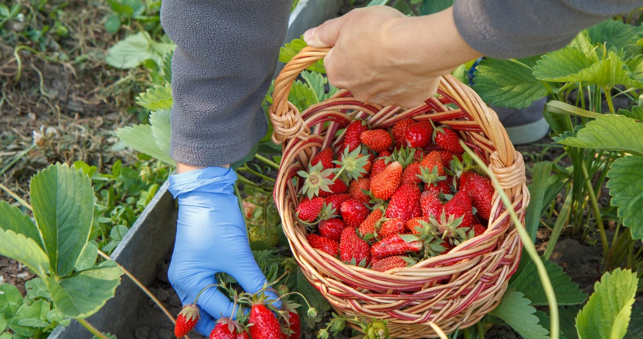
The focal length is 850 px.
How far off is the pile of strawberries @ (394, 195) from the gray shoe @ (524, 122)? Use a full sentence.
The estimated distance from the pile of strawberries @ (394, 195) to the gray shoe @ (524, 122) is 32 cm.

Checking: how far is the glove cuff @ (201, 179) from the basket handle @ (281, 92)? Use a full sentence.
The distance from the glove cuff @ (201, 179) to the basket handle @ (281, 92) is 13 cm.

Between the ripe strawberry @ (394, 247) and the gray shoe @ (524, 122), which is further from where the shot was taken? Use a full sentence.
Checking the gray shoe @ (524, 122) against the ripe strawberry @ (394, 247), the farther from the camera turns out to be the gray shoe.

